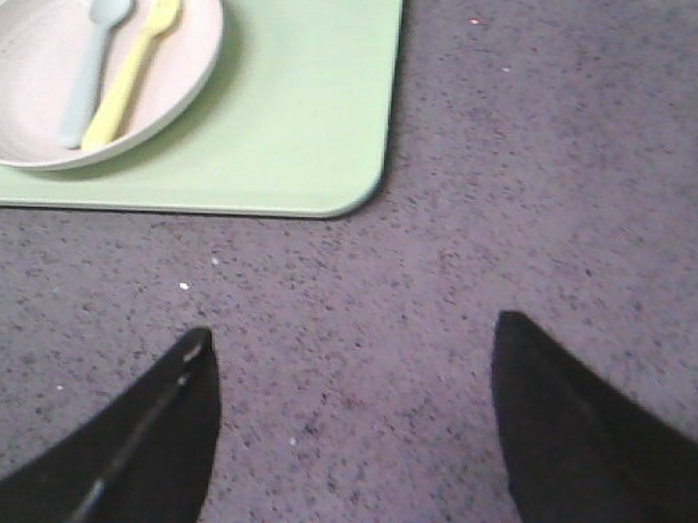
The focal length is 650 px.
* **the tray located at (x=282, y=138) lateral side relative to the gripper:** left
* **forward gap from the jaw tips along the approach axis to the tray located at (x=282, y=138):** 0.295 meters
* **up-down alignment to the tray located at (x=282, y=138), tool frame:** down by 0.042 meters
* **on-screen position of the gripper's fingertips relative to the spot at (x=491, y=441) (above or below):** above
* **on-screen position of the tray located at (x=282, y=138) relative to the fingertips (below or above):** above
